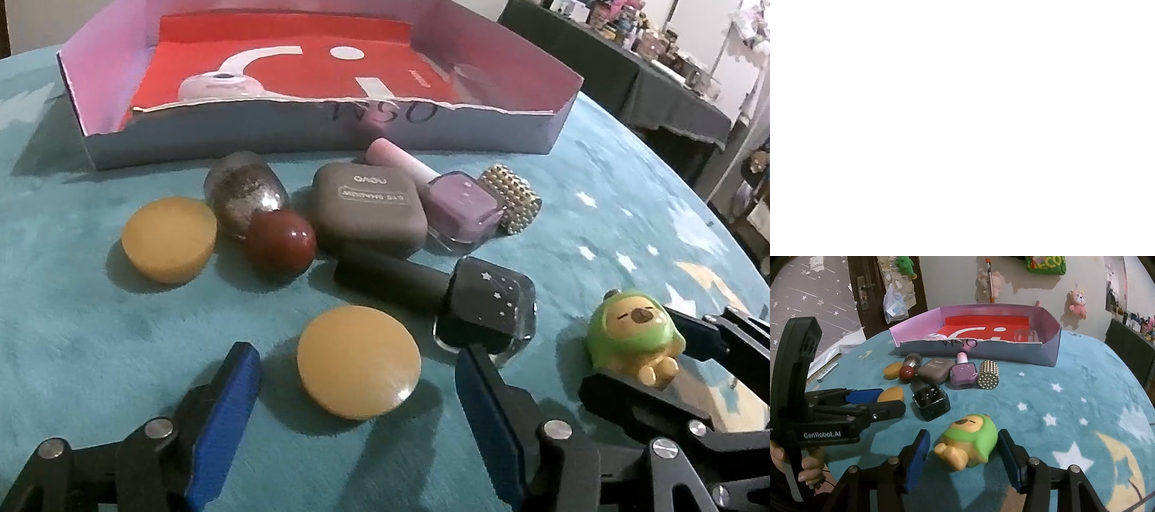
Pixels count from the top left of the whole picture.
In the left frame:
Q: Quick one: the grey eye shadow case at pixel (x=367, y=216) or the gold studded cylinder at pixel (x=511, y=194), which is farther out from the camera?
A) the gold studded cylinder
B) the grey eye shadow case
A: A
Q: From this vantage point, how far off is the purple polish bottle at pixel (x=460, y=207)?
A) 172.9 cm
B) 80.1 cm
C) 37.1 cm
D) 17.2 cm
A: D
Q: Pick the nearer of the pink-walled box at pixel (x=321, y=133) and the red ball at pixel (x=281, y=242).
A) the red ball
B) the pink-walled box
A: A
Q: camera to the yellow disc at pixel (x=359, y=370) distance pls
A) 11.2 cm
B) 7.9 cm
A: A
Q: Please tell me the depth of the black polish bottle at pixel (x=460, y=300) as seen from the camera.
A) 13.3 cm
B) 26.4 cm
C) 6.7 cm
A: A
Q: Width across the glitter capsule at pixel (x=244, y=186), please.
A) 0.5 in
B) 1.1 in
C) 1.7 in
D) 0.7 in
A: B
